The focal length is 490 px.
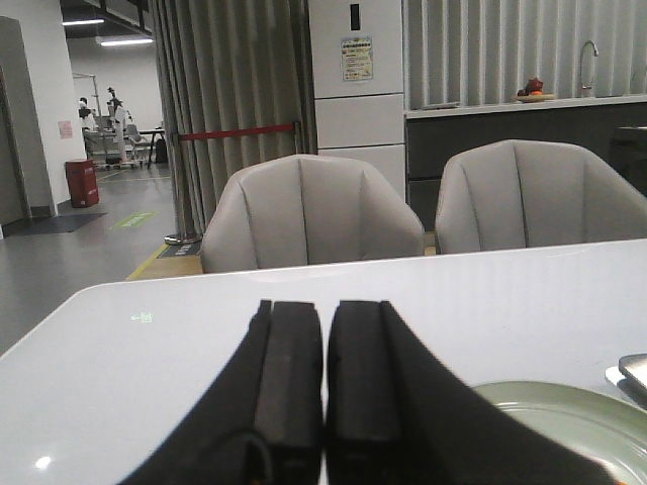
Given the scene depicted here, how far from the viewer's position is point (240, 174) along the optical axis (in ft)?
3.855

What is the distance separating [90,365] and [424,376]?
60.0 centimetres

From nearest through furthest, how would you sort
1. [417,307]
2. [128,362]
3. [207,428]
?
[207,428]
[128,362]
[417,307]

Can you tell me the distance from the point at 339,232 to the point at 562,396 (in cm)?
76.7

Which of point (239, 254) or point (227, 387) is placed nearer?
point (227, 387)

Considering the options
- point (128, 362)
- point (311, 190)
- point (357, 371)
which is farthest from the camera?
point (311, 190)

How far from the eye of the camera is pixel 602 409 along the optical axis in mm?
410

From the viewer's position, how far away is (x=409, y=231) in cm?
109.1

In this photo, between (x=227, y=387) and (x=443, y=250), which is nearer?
(x=227, y=387)

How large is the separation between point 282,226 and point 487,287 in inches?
21.74

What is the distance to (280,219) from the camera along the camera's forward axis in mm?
1163

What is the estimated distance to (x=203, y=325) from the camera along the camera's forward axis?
671 mm

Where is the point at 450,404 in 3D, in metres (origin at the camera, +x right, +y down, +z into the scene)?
(0.019, 0.028, 0.075)

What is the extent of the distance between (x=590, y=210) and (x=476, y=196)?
256 mm

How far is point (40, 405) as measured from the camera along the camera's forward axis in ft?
1.686

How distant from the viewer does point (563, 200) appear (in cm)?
118.5

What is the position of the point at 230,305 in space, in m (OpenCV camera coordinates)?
(-0.138, 0.126, 0.732)

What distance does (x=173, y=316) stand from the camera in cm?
70.3

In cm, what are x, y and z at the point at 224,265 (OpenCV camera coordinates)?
(-21.0, 9.5, 104.6)

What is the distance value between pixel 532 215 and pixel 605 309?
600 millimetres

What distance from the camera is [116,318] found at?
705mm

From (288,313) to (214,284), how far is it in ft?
2.417

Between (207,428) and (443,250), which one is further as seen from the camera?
(443,250)
